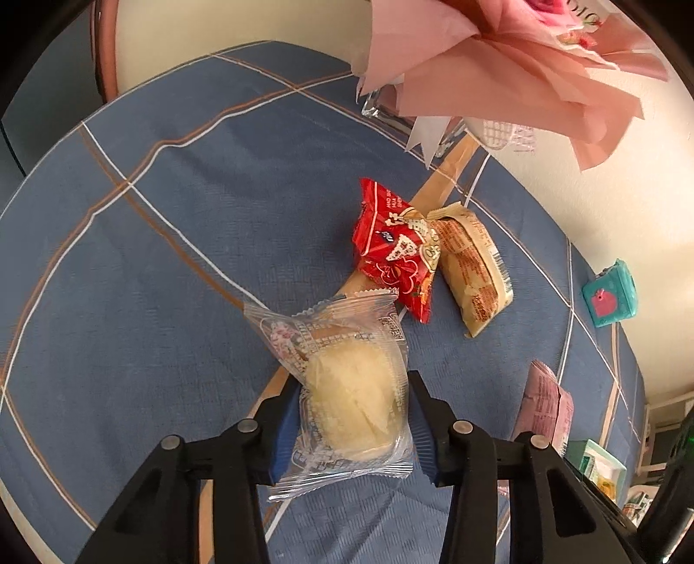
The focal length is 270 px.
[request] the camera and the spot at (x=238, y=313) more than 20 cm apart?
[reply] no
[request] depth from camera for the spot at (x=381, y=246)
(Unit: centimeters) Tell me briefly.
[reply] 13.9 cm.
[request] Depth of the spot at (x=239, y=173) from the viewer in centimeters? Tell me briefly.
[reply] 17.3 cm, roughly.
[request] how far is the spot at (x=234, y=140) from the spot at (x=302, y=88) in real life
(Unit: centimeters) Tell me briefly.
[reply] That's roughly 13.7 cm.
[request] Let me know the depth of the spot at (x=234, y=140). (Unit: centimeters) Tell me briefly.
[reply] About 18.3 cm from the camera.
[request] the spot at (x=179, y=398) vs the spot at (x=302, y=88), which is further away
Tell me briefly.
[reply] The spot at (x=302, y=88), I'd say.
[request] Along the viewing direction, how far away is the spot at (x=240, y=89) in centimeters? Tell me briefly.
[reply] Roughly 21.0 cm.
